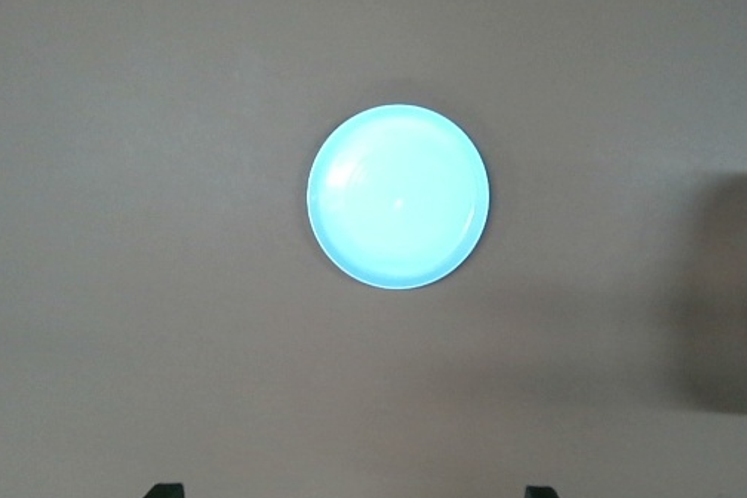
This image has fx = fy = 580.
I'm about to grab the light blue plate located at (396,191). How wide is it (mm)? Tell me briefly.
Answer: About 188 mm.
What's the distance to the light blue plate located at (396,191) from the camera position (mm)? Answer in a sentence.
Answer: It's 602 mm away.
